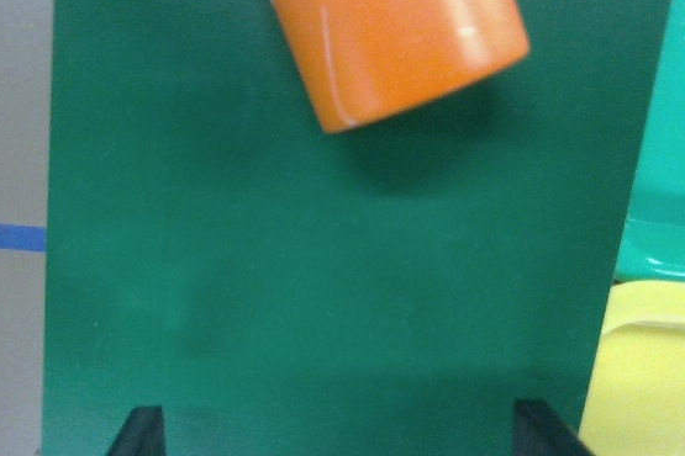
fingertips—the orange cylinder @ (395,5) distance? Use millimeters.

About 109 mm

